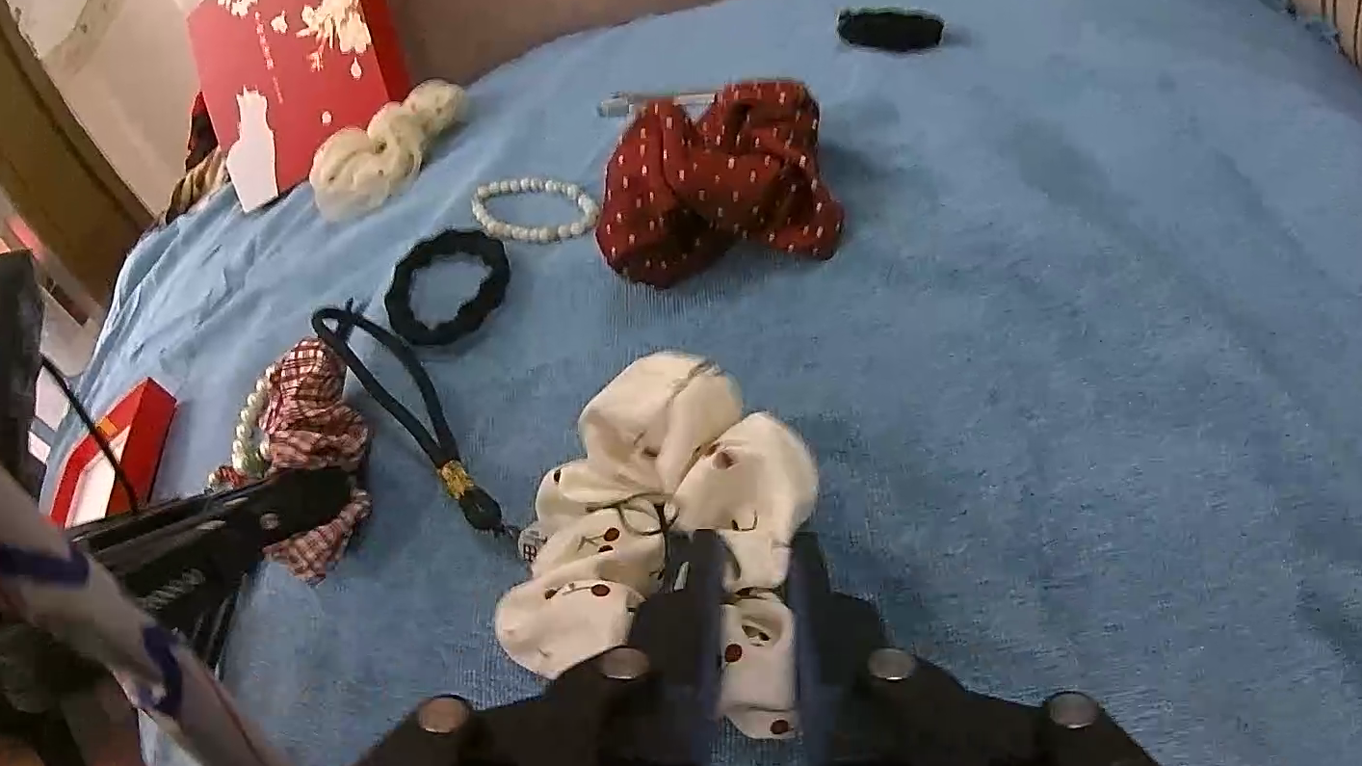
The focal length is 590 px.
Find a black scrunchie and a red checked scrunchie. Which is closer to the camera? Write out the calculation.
Black scrunchie: at (449, 244), depth ≈ 23.0 cm
Red checked scrunchie: at (690, 188), depth ≈ 16.4 cm
Comparison: 16.4 < 23.0
Closer to the camera: red checked scrunchie
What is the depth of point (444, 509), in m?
0.17
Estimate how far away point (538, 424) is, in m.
0.18
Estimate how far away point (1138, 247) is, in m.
0.15
